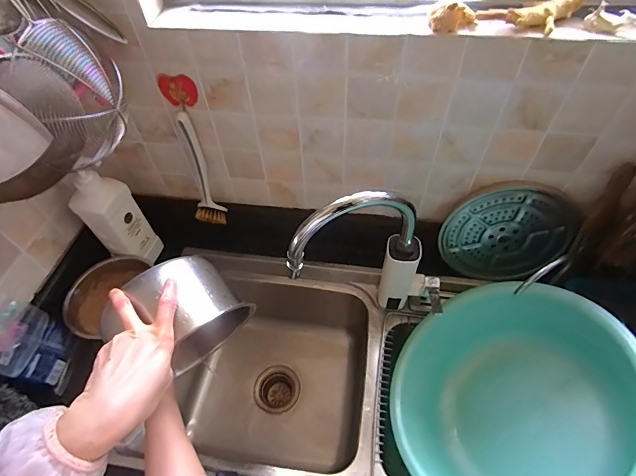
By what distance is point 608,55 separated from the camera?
0.461m

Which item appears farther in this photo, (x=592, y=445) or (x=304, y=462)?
(x=304, y=462)

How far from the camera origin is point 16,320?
2.038 ft

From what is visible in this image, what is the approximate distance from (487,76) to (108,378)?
0.570 meters

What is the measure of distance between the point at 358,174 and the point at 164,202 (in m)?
0.445

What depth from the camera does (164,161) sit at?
70.9 centimetres

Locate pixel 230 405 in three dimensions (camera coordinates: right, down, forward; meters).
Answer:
(-0.203, 0.387, 0.860)

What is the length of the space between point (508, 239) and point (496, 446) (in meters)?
0.374

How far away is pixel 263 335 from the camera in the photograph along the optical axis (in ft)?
3.224

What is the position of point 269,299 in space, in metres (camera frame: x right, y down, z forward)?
(-0.132, 0.166, 1.006)

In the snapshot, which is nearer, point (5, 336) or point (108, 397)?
point (108, 397)

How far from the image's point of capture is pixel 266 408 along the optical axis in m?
0.872

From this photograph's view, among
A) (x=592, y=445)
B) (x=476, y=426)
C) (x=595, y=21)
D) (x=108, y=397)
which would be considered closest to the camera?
(x=108, y=397)

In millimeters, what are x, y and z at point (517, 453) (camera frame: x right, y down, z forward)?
(342, 371, 643)

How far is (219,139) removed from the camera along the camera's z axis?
2.136ft

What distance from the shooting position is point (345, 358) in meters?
0.903

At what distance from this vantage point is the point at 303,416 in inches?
33.42

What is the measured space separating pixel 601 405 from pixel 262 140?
68.1cm

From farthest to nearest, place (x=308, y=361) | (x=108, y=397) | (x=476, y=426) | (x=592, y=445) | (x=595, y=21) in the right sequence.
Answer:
(x=308, y=361), (x=476, y=426), (x=592, y=445), (x=595, y=21), (x=108, y=397)

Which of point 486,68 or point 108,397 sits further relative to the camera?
point 486,68

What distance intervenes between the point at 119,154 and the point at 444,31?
59.8cm

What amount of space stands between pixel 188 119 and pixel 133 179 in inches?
9.10

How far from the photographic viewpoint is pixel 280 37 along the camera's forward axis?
0.502m
